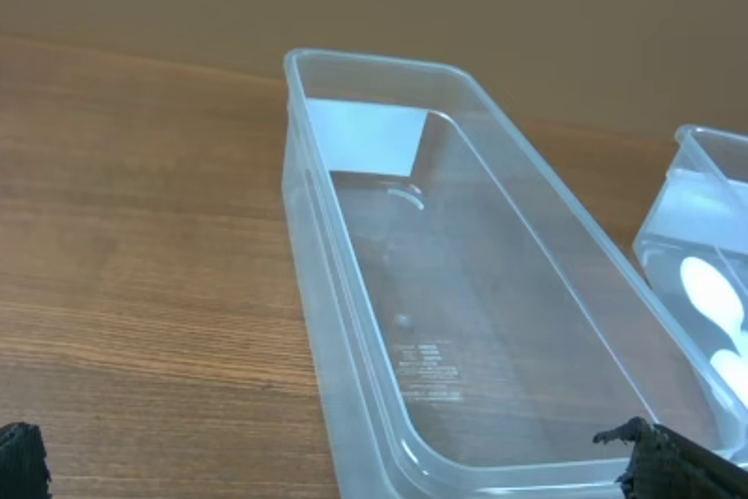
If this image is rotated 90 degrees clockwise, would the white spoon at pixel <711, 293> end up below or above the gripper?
Below.
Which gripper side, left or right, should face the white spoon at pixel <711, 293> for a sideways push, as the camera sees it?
Right.
